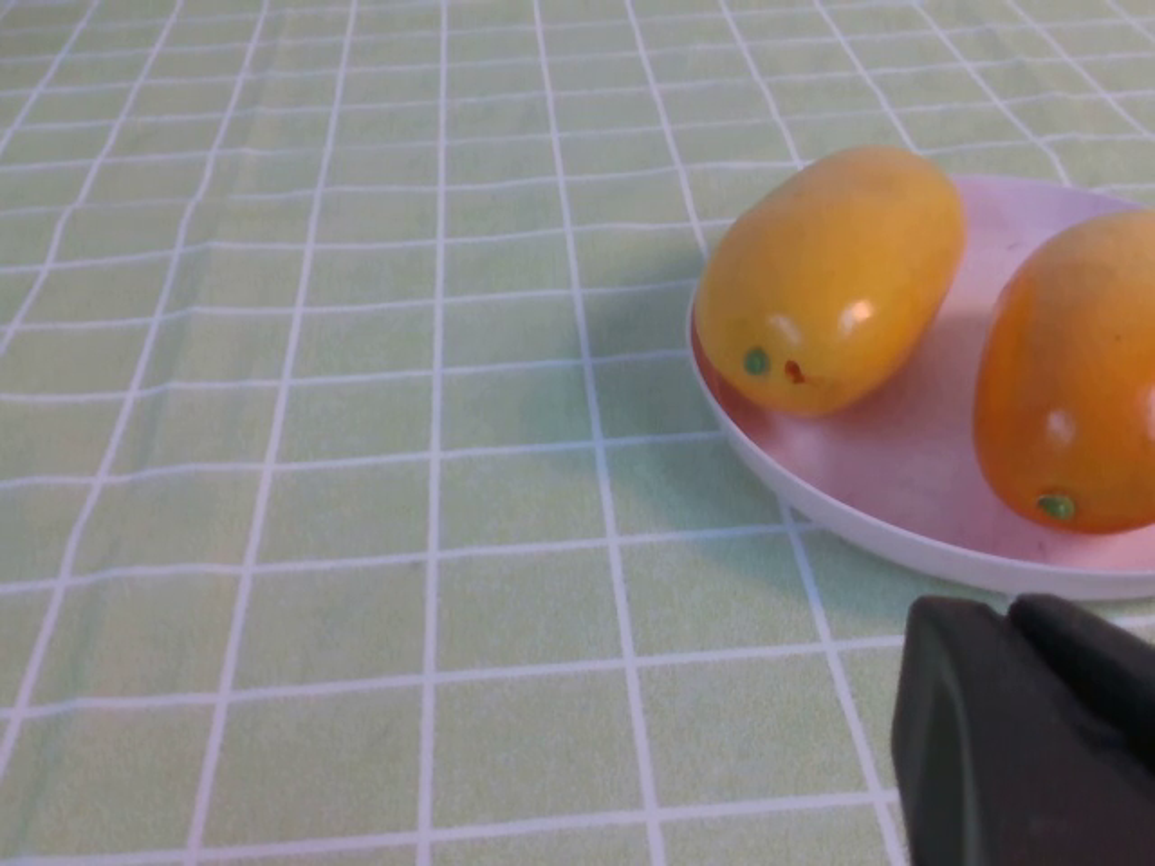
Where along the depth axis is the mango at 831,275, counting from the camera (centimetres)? 27.0 centimetres
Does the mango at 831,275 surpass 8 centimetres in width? no
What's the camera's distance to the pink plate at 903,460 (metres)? 0.301 metres
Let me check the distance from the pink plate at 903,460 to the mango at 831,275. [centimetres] 6.2 centimetres
